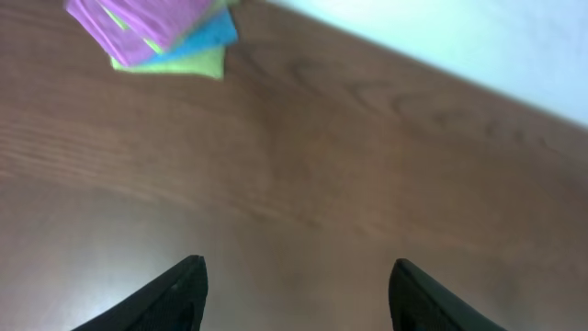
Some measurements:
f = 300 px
For a straight-on approach to the cloth @ (203, 63), what lateral and vertical repositioning does the gripper need first, in m? Reply in plain English.
Answer:
Lining the jaws up with the cloth @ (203, 63) requires a translation of 0.135m to the left and 0.015m up.
What is the projected distance from the fingertips to the cloth @ (203, 63) along the approach direction, in m? Reply in plain English.
Answer:
Only counting the approach direction, the cloth @ (203, 63) is forward of the fingertip plane by 0.379m.
